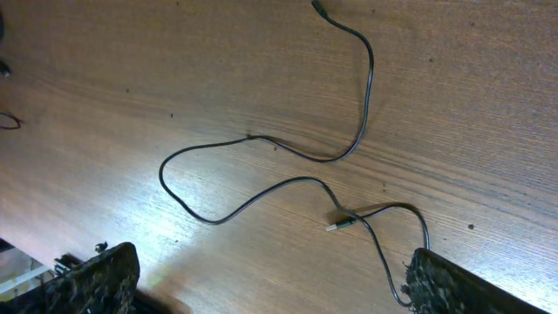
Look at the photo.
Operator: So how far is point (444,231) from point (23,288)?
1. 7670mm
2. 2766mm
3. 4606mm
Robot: 2. 2766mm
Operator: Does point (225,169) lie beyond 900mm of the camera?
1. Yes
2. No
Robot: 2. No
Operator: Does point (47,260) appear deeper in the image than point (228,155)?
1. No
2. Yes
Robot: 2. Yes
